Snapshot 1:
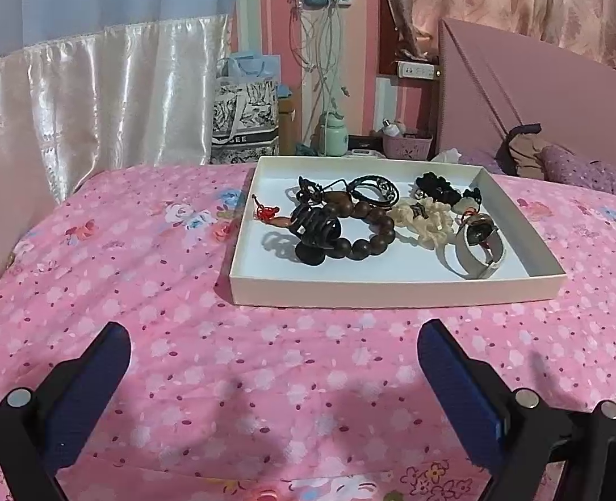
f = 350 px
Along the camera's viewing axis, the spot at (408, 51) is 1.17 m out.
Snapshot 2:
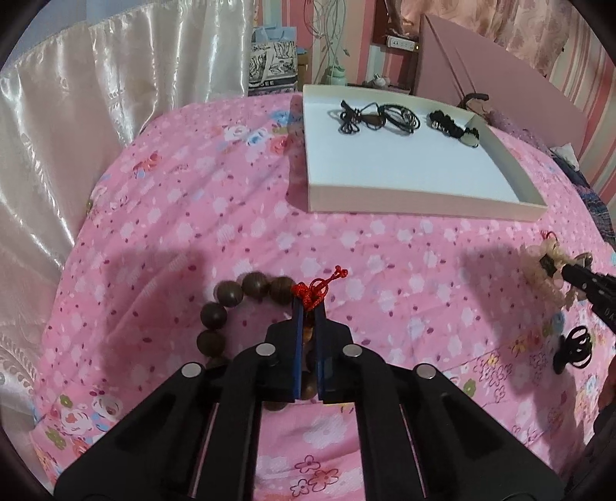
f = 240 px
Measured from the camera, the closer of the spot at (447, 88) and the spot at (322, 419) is the spot at (322, 419).
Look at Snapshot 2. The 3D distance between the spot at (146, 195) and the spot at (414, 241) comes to 0.28 m.
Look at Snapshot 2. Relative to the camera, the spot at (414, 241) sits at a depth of 0.20 m.
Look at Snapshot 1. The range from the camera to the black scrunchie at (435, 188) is 0.44 m.
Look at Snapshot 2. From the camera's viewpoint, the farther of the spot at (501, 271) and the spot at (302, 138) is the spot at (302, 138).
